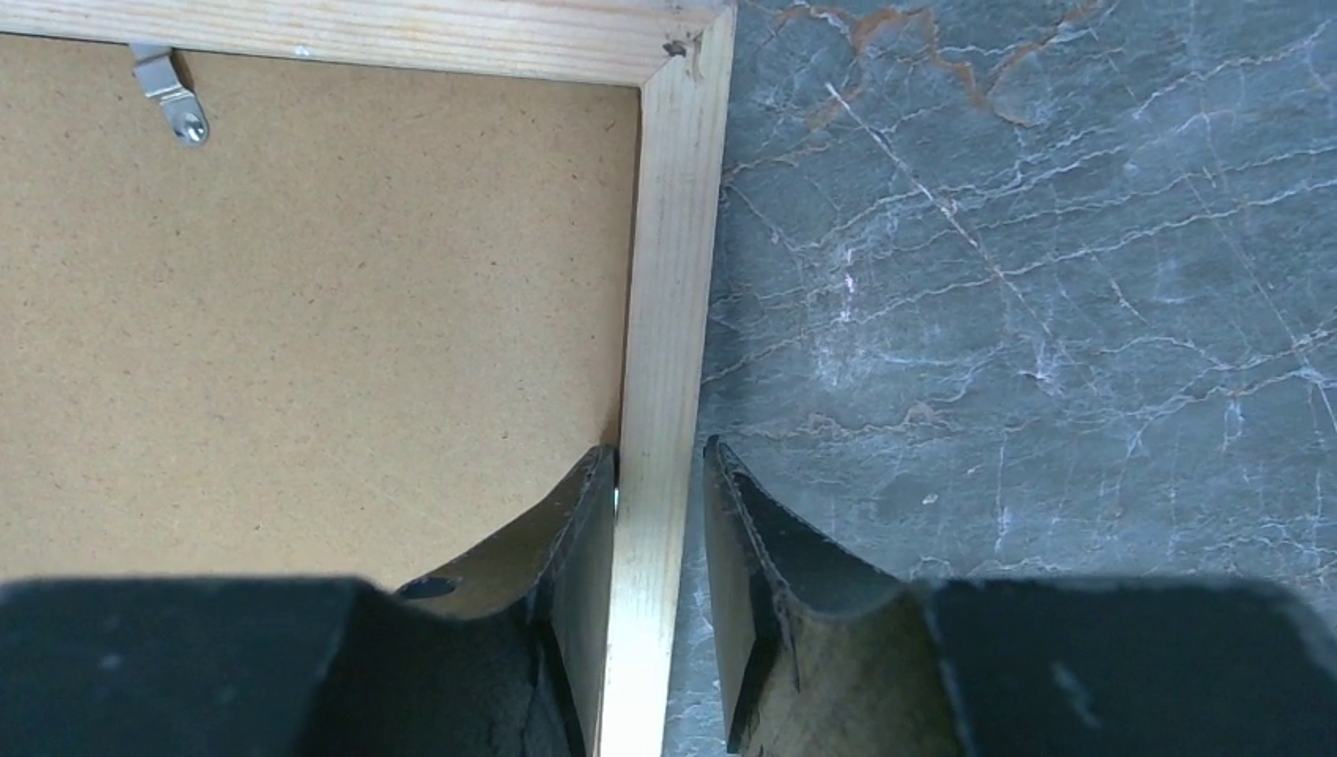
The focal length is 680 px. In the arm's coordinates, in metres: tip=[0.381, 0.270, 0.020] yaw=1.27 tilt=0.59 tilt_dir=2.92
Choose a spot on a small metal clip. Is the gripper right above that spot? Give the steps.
Small metal clip: at (155, 71)
Going straight down, the gripper lands at: (658, 452)
Error right in the image ≈ -0.097 m
Error up in the image ≈ 0.079 m
Image right, in the arm's axes = (cos(yaw), sin(yaw)) = (cos(1.27), sin(1.27)) = (0.296, 0.955)
Image up, in the arm's axes = (-sin(yaw), cos(yaw)) = (-0.955, 0.296)
Move = error right × image right + error up × image up = -0.097 × (0.296, 0.955) + 0.079 × (-0.955, 0.296) = (-0.104, -0.069) m
Goal = tip + move = (0.381, 0.270) + (-0.104, -0.069) = (0.277, 0.201) m
Length of the move = √((-0.104)² + (-0.069)²) = 0.125 m
Lined up (within 0.02 m)? 0.125 ≥ 0.02, so no
